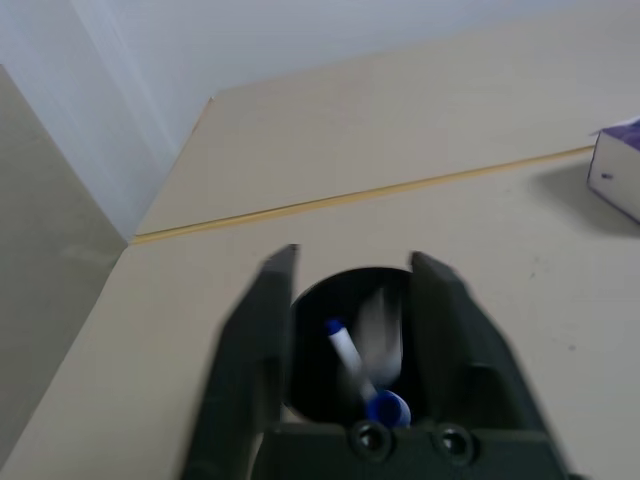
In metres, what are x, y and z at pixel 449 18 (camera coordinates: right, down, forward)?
(0.323, -0.556, 0.964)

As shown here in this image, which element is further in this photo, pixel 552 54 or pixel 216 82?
pixel 216 82

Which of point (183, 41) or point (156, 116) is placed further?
point (156, 116)

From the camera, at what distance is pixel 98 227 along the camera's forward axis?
107.2cm

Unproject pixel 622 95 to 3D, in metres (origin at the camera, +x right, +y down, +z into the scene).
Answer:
(0.377, -0.184, 0.484)

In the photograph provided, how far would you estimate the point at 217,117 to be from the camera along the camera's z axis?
757mm

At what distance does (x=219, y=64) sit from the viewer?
41.44 inches

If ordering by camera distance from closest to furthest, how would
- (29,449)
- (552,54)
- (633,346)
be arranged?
(633,346)
(29,449)
(552,54)

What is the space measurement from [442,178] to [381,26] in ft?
2.364

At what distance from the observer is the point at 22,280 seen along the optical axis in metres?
0.835

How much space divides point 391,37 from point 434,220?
79.4 cm

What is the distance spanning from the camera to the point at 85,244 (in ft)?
3.329

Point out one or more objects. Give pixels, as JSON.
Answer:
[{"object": "blue-capped marker", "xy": [345, 350]}]

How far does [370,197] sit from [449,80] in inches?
13.16

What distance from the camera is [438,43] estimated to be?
0.809 metres

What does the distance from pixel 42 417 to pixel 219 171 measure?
36.7 cm

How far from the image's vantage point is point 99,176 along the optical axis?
1.089 m

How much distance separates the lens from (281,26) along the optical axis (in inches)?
39.04
